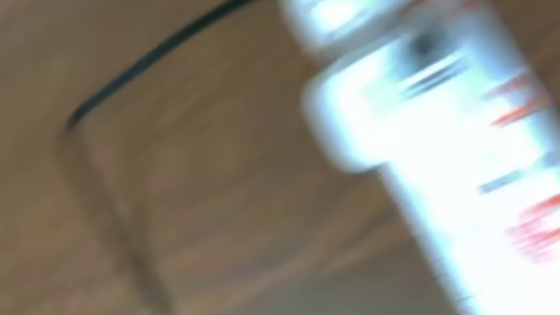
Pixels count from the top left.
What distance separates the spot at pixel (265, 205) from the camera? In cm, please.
Close to 34 centimetres.
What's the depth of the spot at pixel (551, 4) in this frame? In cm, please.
The depth is 32 centimetres.
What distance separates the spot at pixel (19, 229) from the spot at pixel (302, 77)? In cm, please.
approx 20 centimetres
